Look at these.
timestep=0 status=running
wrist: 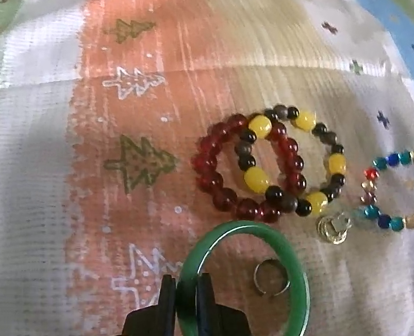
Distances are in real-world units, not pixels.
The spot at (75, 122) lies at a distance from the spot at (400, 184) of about 22.9 centimetres.
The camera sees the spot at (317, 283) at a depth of 15.8 centimetres.
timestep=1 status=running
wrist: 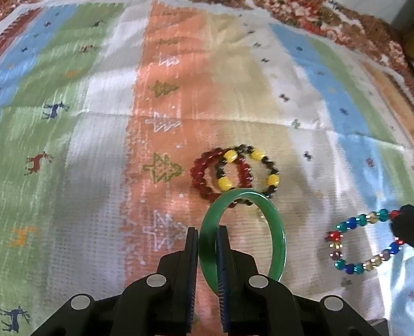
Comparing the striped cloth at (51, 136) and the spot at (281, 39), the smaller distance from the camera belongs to the striped cloth at (51, 136).
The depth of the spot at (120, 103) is 29.5 centimetres.
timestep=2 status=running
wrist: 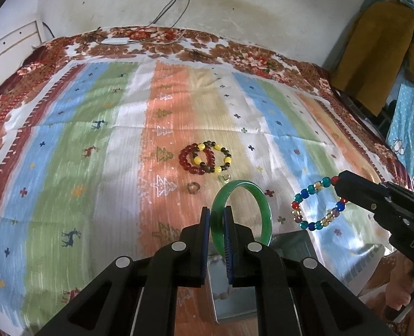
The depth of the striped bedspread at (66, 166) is 24.9 centimetres.
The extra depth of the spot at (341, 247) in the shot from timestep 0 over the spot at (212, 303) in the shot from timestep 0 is 7.7 centimetres.
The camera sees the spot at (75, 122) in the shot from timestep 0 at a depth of 18.8 centimetres.
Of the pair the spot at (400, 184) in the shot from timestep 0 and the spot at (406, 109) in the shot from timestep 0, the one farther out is the spot at (406, 109) in the shot from timestep 0.
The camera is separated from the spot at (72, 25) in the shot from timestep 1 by 38.5 centimetres.
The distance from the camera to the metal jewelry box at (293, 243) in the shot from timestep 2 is 21.0 centimetres.
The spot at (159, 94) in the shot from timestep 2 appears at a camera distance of 45.3 centimetres.
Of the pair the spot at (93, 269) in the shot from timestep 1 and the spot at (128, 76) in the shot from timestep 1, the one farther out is the spot at (128, 76) in the shot from timestep 1.
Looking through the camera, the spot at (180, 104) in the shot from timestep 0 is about 20.9 centimetres away.
